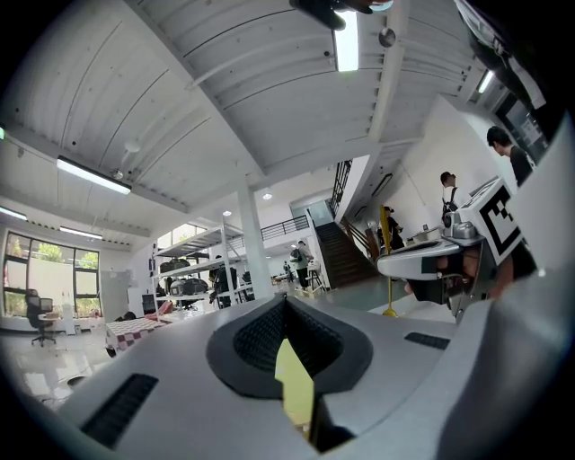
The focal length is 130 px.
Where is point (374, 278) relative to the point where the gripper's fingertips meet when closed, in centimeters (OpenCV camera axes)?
(225.7, 119.4, 288.0)

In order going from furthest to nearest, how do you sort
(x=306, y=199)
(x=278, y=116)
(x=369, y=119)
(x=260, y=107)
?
(x=306, y=199) → (x=369, y=119) → (x=278, y=116) → (x=260, y=107)

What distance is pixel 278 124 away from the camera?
1.52 meters

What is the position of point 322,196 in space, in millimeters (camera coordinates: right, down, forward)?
(1925, -1746, 6693)

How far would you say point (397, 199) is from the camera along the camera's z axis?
3286 millimetres

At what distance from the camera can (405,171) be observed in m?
2.59

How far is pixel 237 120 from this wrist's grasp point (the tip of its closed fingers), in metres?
1.94

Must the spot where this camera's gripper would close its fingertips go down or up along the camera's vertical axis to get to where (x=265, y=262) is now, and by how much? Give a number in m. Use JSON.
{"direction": "down", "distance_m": 0.453}

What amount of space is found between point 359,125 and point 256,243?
251.0cm

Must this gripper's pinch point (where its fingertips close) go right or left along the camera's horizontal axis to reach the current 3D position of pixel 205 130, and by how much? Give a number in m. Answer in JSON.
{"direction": "left", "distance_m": 1.003}

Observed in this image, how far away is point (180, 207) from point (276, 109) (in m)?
2.58

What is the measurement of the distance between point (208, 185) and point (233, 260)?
150.8 centimetres

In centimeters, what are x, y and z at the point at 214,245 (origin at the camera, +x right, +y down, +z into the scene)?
(-130.0, 28.3, 230.3)

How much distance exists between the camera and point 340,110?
1.42 m

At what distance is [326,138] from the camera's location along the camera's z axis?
1.91 m

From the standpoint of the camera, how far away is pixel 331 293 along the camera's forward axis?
3.04 meters

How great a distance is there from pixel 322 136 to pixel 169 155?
2306 mm

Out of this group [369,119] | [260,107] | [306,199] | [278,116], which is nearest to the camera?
[260,107]

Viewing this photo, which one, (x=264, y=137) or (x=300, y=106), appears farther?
(x=264, y=137)

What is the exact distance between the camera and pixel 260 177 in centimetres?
223.9

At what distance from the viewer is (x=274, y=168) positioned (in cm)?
220.8

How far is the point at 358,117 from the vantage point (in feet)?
5.04

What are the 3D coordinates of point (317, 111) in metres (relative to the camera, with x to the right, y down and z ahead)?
(0.423, -1.562, 1.423)

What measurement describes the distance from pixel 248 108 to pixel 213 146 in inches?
28.58

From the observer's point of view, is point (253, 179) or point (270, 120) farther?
point (253, 179)

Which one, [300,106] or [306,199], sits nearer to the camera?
[300,106]

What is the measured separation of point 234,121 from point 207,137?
42.2 cm
